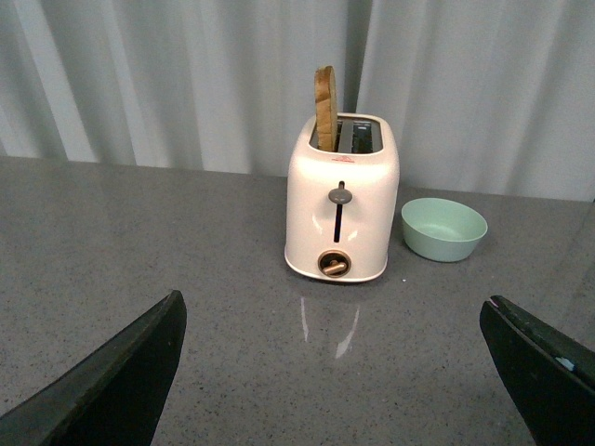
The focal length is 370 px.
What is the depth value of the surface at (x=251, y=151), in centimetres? ~76.9 centimetres
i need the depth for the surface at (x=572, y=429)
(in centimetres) ~7.2 centimetres
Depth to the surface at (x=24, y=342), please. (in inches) ~15.5 inches
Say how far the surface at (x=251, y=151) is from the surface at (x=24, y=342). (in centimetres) ~50.9 centimetres
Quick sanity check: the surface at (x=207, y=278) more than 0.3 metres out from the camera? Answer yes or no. yes
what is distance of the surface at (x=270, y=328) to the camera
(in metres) ~0.412 metres
